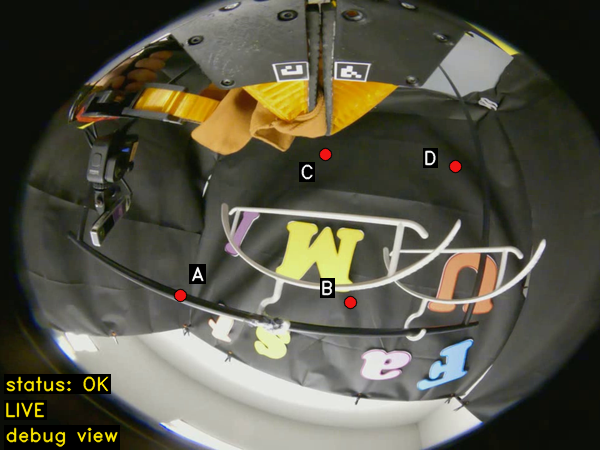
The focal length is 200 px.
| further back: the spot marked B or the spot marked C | The spot marked C |
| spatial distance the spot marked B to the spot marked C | 69 centimeters |
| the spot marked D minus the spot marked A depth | 40 centimeters |
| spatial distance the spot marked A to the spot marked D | 95 centimeters |
